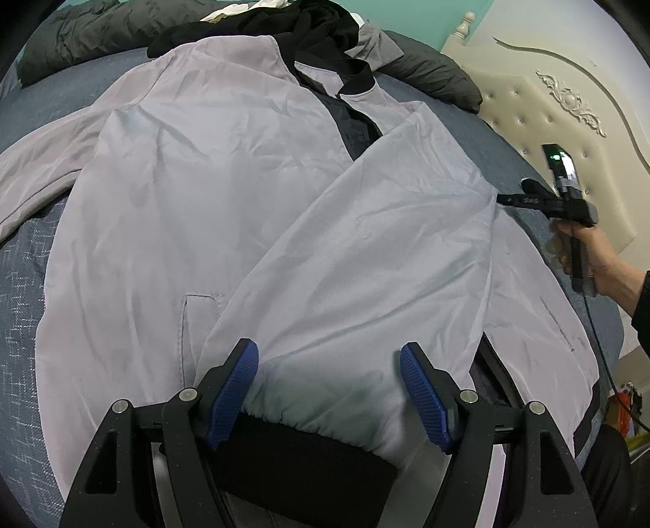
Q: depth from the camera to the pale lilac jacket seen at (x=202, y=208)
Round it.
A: 0.12 metres
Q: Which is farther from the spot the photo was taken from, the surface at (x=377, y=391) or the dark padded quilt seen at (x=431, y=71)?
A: the dark padded quilt seen at (x=431, y=71)
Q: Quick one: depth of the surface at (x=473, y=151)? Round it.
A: 0.51 metres
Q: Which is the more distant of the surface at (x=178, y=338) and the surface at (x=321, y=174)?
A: the surface at (x=321, y=174)
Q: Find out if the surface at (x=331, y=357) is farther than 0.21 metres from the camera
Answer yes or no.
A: no
